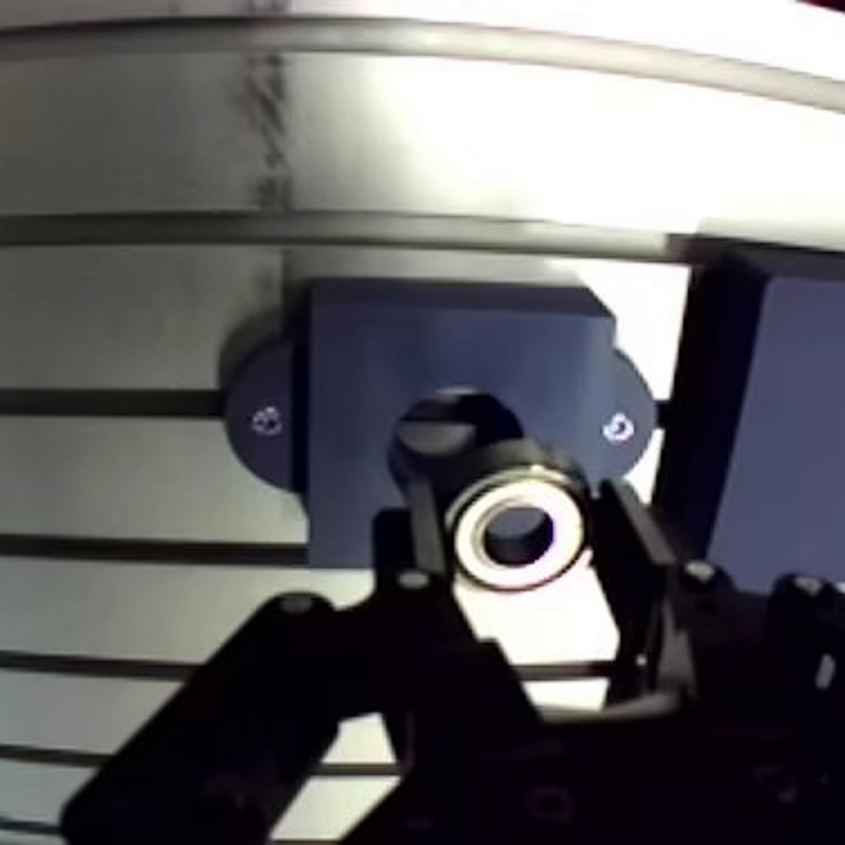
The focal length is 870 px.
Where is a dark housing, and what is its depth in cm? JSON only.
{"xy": [365, 383], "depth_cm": 20.8}
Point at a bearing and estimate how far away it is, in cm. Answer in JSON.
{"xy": [518, 533], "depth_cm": 18.3}
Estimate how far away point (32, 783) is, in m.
0.305
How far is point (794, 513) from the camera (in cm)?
25.5
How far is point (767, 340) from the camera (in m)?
0.228
